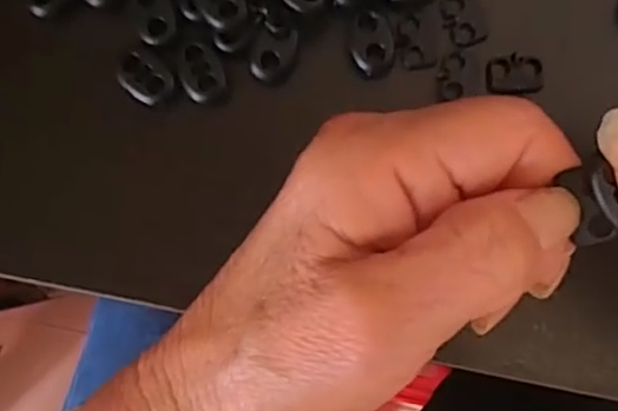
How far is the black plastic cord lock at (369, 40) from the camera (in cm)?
22.1
